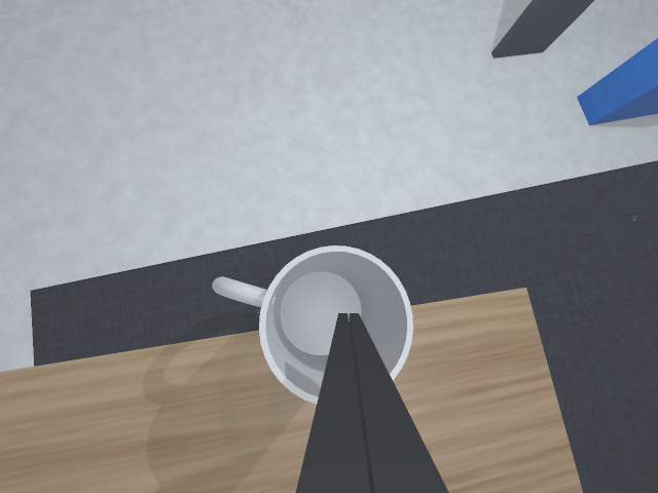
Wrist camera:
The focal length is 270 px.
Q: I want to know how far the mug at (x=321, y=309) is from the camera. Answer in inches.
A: approx. 8.7in
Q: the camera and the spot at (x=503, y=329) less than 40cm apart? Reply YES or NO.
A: YES
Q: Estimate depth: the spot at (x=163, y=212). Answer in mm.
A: approx. 979mm
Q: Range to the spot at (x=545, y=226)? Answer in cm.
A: approx. 26.6cm
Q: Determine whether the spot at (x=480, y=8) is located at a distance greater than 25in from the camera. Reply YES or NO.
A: YES
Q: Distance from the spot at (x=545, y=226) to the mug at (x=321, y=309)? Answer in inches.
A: approx. 9.4in
